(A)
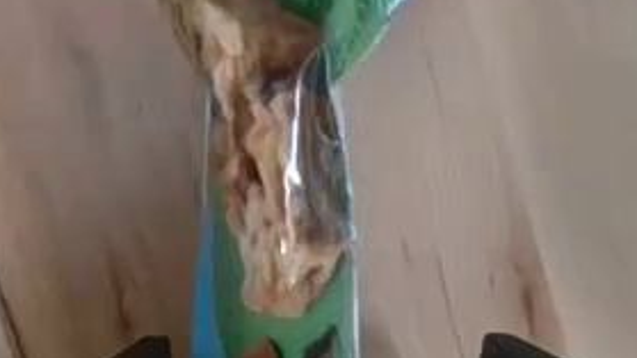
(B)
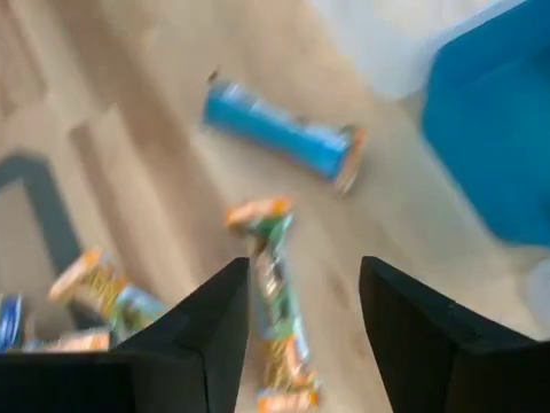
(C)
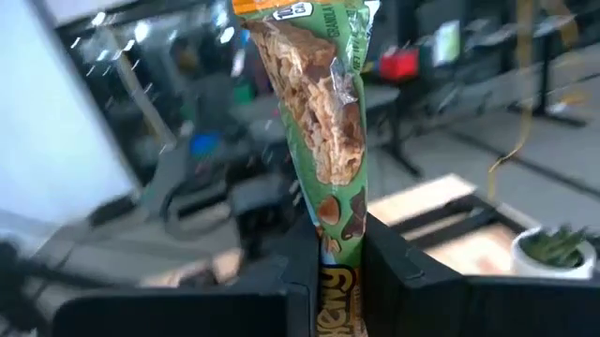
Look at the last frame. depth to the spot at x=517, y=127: 104 inches
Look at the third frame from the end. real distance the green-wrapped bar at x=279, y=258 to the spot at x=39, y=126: 2 inches
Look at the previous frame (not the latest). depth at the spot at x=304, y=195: 10 inches
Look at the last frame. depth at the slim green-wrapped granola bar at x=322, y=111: 3 inches
